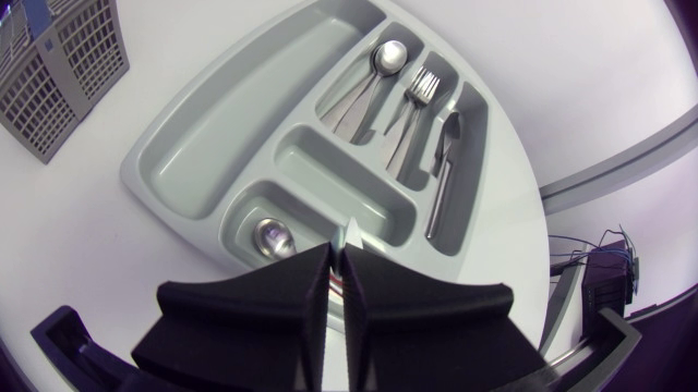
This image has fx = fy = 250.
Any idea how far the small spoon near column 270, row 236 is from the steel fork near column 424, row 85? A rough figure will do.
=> 28 cm
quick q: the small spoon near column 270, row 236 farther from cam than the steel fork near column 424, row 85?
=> No
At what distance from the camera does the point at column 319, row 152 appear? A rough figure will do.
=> 20 cm
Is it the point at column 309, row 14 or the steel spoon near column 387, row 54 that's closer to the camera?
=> The point at column 309, row 14
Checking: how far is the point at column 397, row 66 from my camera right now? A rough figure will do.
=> 30 cm
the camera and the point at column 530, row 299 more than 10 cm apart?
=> Yes
